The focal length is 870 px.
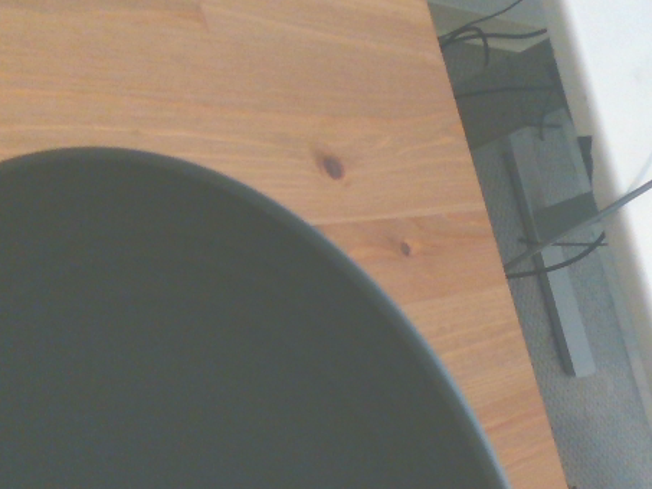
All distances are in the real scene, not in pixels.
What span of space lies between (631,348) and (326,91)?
6.261 ft

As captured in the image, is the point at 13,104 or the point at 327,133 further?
the point at 327,133

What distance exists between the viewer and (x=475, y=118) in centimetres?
85.7

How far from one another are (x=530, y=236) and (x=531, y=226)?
0.03 m

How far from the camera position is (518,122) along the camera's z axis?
0.82 metres

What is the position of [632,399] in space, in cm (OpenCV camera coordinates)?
(74.9, 37.9, 209.9)

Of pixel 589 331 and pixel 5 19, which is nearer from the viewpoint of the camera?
pixel 5 19

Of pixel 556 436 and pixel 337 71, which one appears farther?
pixel 556 436

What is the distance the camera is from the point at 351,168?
450 millimetres

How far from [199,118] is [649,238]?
0.38m

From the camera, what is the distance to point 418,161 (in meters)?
0.49

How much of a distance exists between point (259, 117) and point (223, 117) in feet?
0.07

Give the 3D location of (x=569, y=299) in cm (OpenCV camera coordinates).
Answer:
(55.9, 12.7, 198.6)

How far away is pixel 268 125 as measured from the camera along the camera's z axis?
1.369 ft

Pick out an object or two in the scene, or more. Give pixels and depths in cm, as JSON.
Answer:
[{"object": "white side table", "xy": [646, 227], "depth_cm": 63.2}]

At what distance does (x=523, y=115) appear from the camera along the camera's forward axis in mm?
819

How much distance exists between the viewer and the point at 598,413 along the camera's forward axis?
1970 millimetres

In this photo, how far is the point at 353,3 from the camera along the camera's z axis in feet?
1.62
